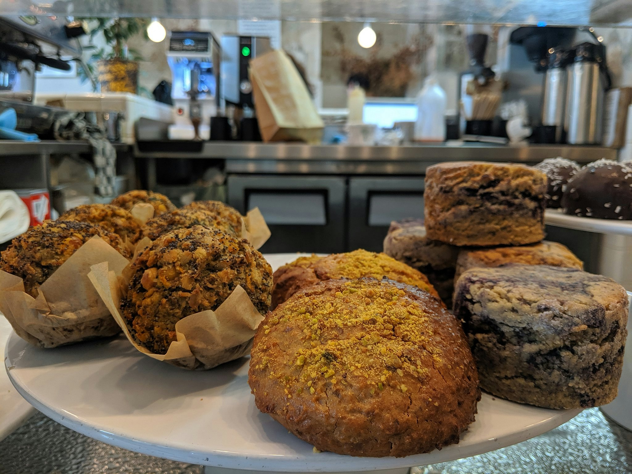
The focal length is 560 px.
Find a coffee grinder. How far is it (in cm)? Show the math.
Position in the image: (473, 74)
Edge pixels: (467, 132), (480, 26)
Size in pixels = √((480 − 467)² + (132 − 26)²) = 107 px
True size ≈ 46.9 cm
Depth = focal length × true size ÷ size in pixels = 560 × 46.9 ÷ 107 = 245.5 cm
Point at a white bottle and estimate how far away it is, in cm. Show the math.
Position in the image: (430, 112)
Edge pixels: (430, 141), (432, 76)
Size in pixels = √((432 − 430)² + (141 − 76)²) = 65 px
True size ≈ 27.3 cm
Depth = focal length × true size ÷ size in pixels = 560 × 27.3 ÷ 65 = 235.2 cm
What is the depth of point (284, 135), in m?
2.014
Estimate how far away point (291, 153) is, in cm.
196.2
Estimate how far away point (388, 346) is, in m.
0.688
